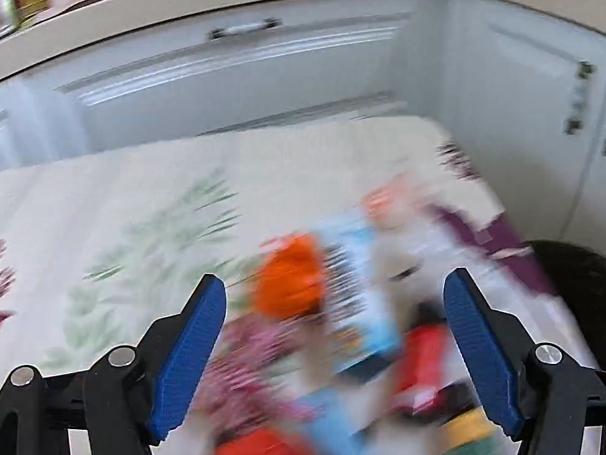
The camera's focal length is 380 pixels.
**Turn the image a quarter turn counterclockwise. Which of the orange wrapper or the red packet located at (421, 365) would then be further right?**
The red packet

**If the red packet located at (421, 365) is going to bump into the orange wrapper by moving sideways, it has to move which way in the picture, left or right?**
Left

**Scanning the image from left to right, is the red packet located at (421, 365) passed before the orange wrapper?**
No

